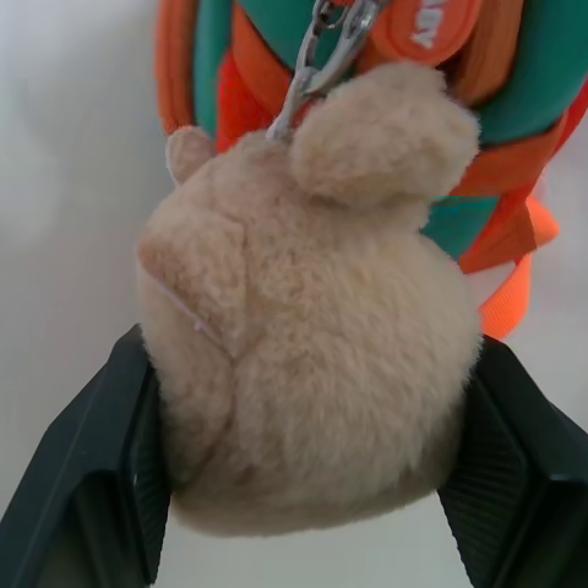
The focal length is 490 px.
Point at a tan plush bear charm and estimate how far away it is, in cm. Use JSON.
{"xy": [300, 331], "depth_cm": 6.4}
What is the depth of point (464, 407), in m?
0.074
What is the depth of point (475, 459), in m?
0.071
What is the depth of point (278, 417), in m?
0.065
